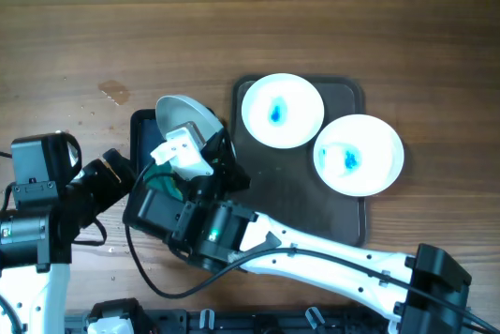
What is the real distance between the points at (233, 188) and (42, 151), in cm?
26.3
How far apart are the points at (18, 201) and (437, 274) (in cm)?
45.4
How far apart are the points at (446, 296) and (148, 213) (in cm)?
34.3
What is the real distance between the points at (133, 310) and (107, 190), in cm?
21.7
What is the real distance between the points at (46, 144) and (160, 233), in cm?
17.0
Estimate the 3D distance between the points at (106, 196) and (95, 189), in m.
0.022
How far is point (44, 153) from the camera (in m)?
0.481
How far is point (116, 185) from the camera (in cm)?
60.6
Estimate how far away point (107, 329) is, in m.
0.647
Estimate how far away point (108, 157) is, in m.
0.627
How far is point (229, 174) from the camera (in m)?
0.601
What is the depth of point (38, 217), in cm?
43.7
